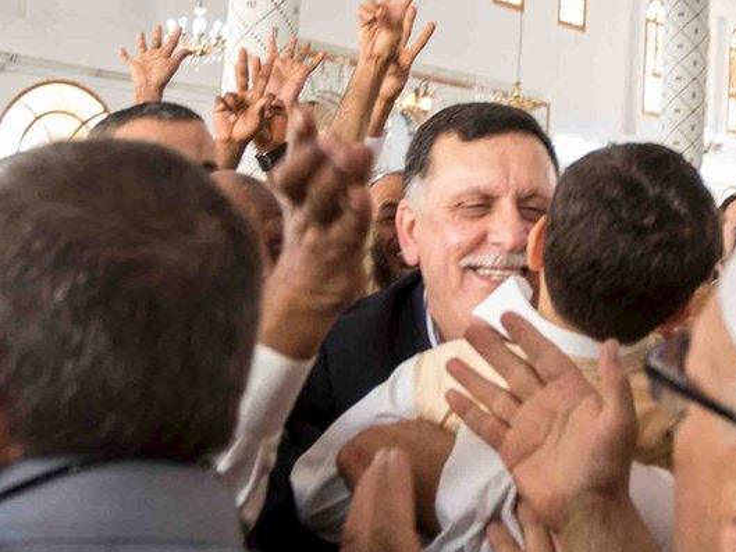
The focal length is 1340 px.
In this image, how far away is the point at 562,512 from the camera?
5.09 ft

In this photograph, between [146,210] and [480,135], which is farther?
[480,135]

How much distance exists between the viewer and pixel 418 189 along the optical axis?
2.78 meters

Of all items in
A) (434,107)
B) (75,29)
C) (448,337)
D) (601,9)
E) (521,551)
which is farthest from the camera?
(601,9)

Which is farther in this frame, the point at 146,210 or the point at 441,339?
the point at 441,339

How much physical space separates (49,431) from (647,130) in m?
23.4

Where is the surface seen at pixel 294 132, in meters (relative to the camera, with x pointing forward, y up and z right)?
(1.47, 0.16, -0.08)

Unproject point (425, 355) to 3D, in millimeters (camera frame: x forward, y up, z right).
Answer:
(2059, -122, 88)

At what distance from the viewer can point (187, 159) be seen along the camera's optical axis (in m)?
1.24

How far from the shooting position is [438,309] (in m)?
2.60

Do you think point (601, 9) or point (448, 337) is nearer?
point (448, 337)

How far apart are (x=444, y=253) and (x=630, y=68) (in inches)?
845

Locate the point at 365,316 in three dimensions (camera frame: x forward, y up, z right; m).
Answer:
(2.56, -0.08, 0.00)

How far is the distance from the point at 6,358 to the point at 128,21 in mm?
15666

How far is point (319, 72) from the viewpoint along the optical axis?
18150mm

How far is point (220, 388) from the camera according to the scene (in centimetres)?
116

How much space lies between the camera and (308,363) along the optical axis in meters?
1.58

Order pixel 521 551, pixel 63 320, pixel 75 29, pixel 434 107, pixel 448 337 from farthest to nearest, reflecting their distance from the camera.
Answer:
pixel 434 107 → pixel 75 29 → pixel 448 337 → pixel 521 551 → pixel 63 320

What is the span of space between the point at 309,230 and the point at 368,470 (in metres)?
0.29

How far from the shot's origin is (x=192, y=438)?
1158 mm

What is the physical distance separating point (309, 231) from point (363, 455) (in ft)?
1.43

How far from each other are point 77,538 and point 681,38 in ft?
33.9

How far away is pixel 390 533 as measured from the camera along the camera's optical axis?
59.8 inches
